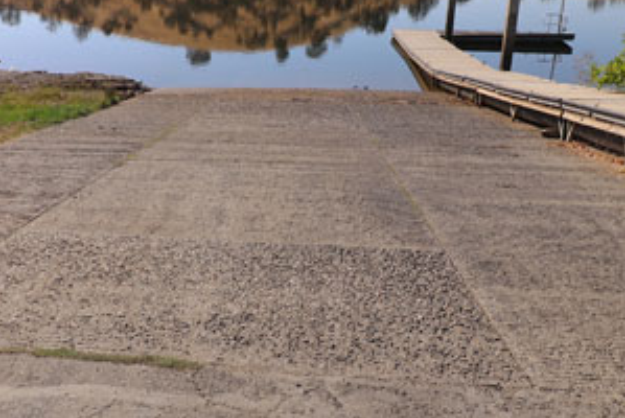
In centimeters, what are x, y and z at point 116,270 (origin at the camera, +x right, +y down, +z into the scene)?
(-166, 51, 565)

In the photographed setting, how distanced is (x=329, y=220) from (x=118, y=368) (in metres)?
3.40

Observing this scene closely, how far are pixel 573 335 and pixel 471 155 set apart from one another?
6.14 metres

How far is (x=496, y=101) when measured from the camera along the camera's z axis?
16.7 metres

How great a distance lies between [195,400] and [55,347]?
112 centimetres

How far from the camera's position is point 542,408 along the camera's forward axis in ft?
13.2

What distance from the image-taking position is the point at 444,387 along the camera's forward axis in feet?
13.7

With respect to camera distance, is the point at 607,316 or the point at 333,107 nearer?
the point at 607,316

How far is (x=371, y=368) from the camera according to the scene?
4349mm

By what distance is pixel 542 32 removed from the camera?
3681cm

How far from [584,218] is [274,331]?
411 cm

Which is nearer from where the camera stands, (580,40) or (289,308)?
(289,308)

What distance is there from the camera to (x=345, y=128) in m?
12.9

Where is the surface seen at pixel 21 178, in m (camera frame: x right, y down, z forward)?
(-3.71, -0.39, 8.46)

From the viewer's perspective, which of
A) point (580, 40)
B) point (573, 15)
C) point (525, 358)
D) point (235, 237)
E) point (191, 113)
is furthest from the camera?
point (573, 15)

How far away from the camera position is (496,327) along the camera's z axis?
16.3 feet

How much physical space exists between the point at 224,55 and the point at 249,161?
24.1 metres

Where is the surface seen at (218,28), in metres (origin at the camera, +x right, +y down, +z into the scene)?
(-5.69, -10.69, 40.47)

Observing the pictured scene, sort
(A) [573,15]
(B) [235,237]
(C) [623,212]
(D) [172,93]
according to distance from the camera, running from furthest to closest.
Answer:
1. (A) [573,15]
2. (D) [172,93]
3. (C) [623,212]
4. (B) [235,237]

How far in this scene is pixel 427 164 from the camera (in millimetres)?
9989

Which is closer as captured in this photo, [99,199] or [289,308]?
[289,308]

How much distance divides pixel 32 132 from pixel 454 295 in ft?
30.2

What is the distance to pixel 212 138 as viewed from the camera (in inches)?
453
